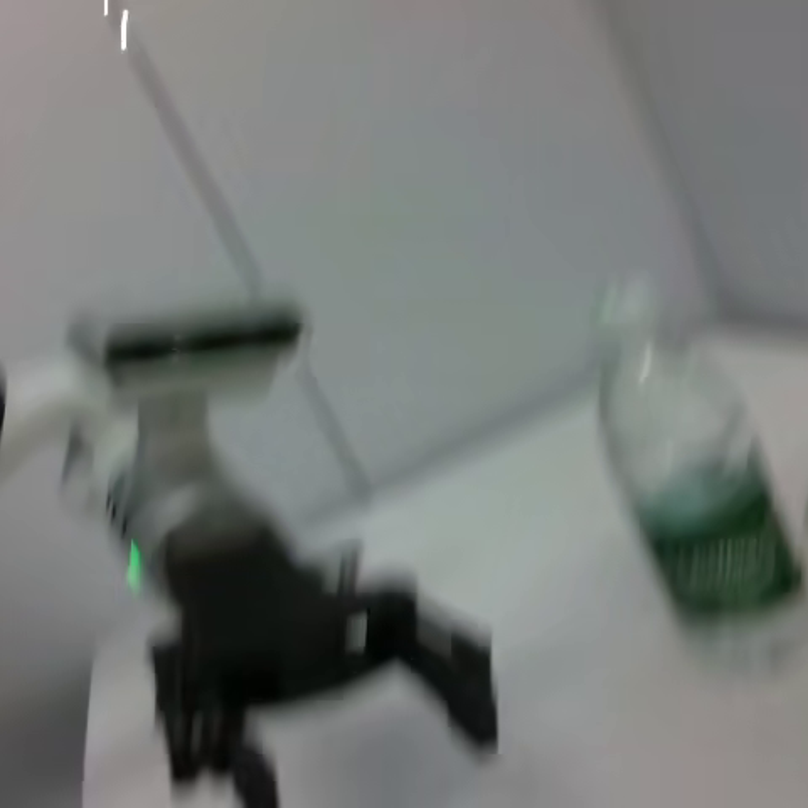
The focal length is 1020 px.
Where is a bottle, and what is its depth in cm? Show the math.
Pixel: (682, 446)
Edges: (627, 285), (754, 662)
Size in the image = sqrt((754 - 627)^2 + (662 - 285)^2) = 398 px
Real size ≈ 16.8 cm
Distance from the camera = focal length * real size / size in the image = 1020 * 16.8 / 398 = 43.1 cm
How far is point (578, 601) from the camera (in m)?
0.548
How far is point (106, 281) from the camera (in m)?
0.781
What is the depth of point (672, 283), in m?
0.898
